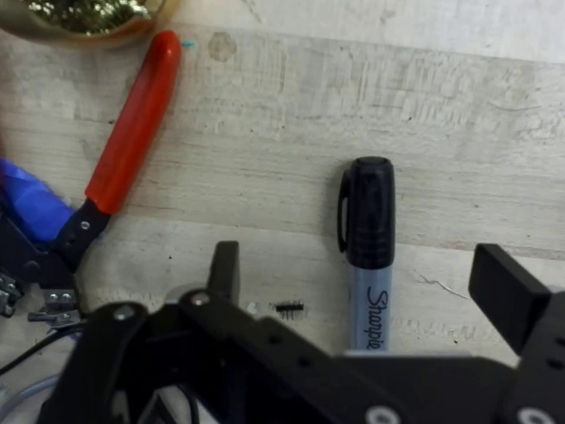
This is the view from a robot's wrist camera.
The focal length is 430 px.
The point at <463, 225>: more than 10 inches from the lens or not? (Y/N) N
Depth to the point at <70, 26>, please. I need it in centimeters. 13.7 centimeters
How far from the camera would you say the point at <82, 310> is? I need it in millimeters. 243 millimeters
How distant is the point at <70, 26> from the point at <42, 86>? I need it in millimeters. 73 millimeters
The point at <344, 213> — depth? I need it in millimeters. 215 millimeters
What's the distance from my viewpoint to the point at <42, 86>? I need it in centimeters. 19.7 centimeters
